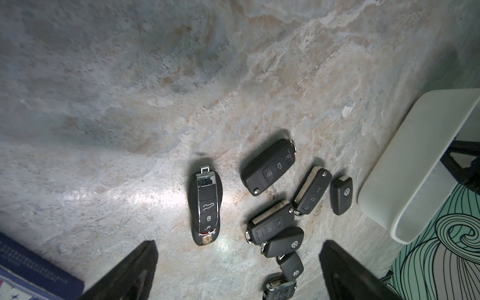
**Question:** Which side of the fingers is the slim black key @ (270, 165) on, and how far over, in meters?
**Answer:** Right 0.034 meters.

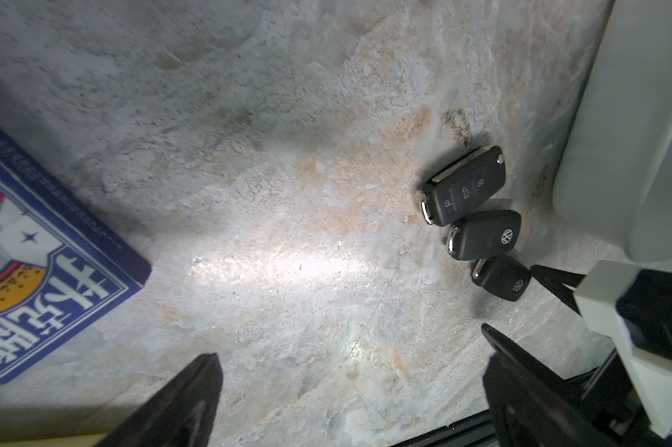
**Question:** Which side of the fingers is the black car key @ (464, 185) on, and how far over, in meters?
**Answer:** Right 0.073 meters.

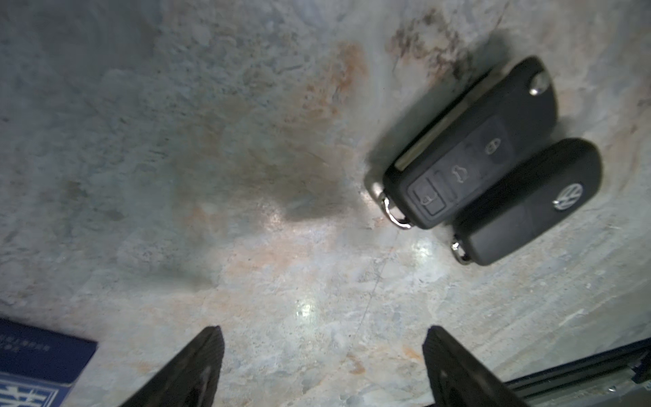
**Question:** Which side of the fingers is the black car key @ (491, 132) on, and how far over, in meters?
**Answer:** Right 0.060 meters.

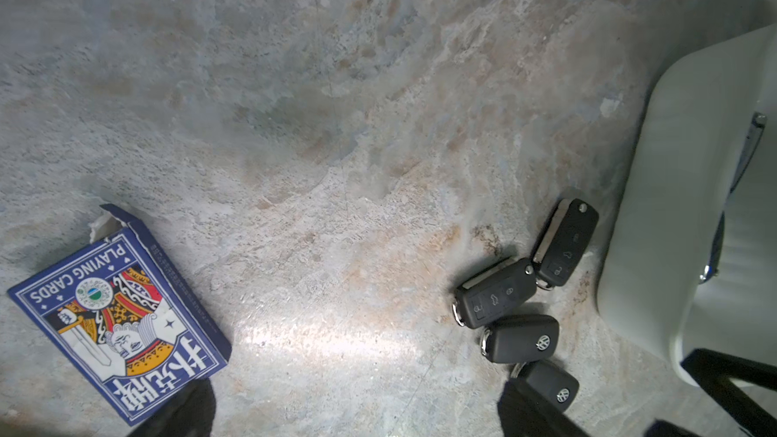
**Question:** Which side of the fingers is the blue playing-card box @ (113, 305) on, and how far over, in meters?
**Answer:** Left 0.120 meters.

